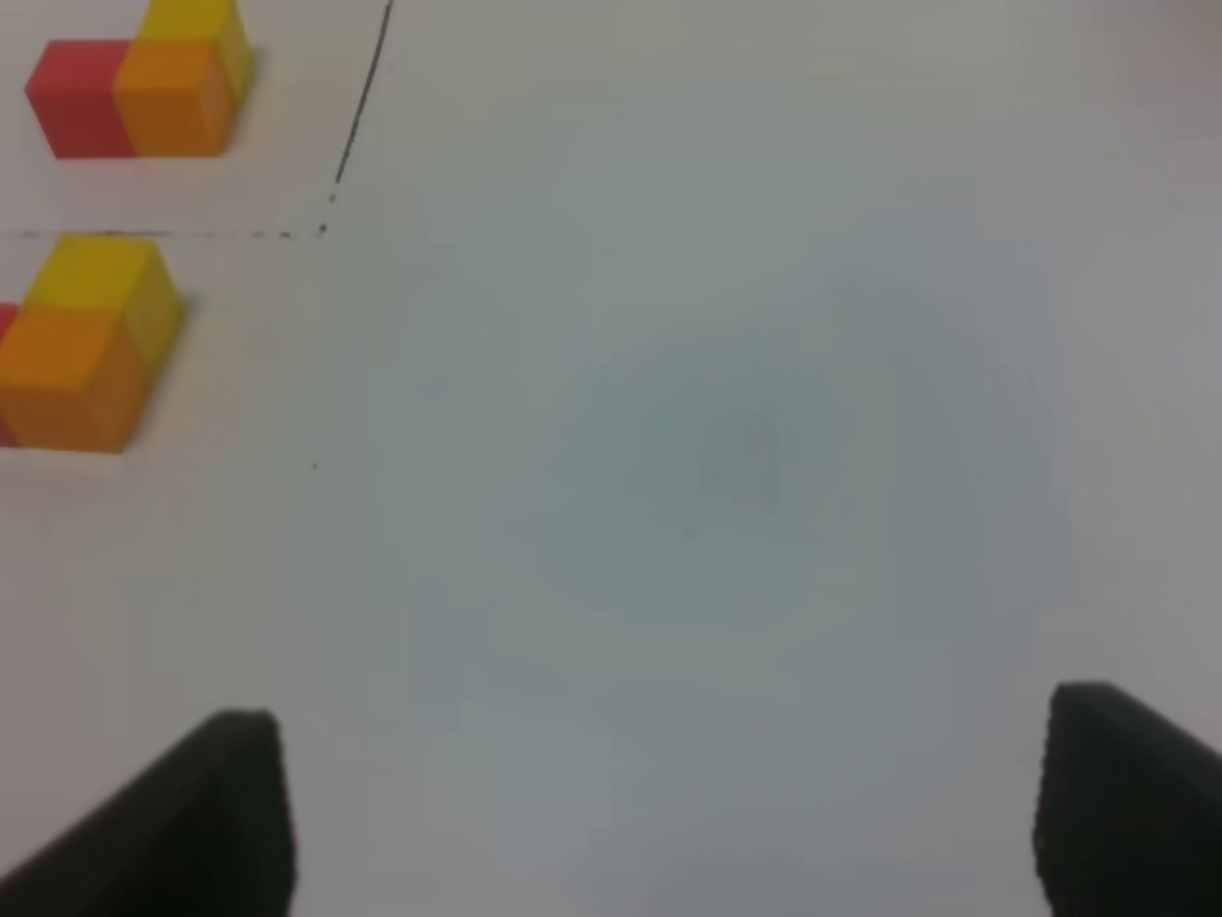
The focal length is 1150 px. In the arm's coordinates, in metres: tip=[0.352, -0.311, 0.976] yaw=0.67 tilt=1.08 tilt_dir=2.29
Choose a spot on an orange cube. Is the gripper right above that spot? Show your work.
Orange cube: at (79, 373)
Going straight down, the gripper lands: below the image
Gap right in the image ≈ -0.217 m
Gap up in the image ≈ 0.248 m
Image right, in the arm's axes = (cos(yaw), sin(yaw)) = (cos(0.67), sin(0.67)) = (0.784, 0.621)
Image up, in the arm's axes = (-sin(yaw), cos(yaw)) = (-0.621, 0.784)
Move = gap right * image right + gap up * image up = -0.217 * (0.784, 0.621) + 0.248 * (-0.621, 0.784) = (-0.324, 0.060) m
Target = tip + move = (0.352, -0.311) + (-0.324, 0.060) = (0.028, -0.251) m
Length of the move = sqrt((-0.324)^2 + 0.060^2) = 0.330 m
Lined up (within 0.02 m)? 0.330 >= 0.02, so no
